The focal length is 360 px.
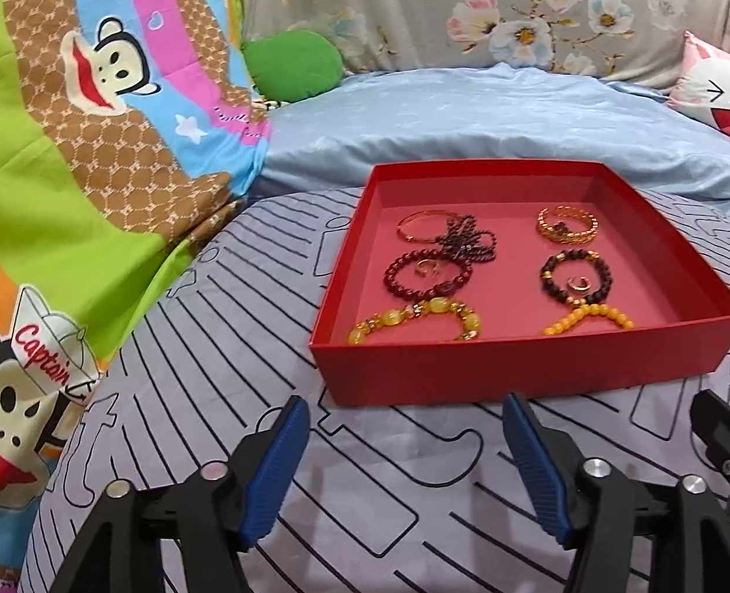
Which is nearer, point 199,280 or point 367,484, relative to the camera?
point 367,484

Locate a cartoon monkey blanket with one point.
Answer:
(53,157)

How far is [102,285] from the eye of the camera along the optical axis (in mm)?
287

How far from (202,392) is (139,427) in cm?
5.5

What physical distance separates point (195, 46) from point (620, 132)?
0.811m

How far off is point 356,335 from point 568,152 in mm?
411

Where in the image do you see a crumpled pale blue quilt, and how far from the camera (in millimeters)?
[520,123], 478 millimeters

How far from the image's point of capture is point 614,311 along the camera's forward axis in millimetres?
193

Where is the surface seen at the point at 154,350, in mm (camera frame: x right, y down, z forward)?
(-171, 42, 252)

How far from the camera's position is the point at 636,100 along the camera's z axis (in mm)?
729

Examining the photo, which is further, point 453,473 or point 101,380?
point 101,380

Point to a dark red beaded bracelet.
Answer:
[429, 274]

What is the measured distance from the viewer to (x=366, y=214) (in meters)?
0.294

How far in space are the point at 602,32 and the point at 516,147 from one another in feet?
3.094

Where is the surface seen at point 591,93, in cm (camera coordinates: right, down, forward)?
(61.8, -58.5, 74.1)

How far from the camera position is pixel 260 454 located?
0.263 ft

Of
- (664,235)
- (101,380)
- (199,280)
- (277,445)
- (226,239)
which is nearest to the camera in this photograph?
(277,445)

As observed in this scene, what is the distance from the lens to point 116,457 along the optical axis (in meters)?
0.176

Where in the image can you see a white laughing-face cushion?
(724, 99)

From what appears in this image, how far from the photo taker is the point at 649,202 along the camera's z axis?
8.48 inches

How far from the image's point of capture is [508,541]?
4.63 inches

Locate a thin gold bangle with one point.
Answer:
(421,225)

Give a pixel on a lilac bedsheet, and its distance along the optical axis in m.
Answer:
(379,554), 0.125 m
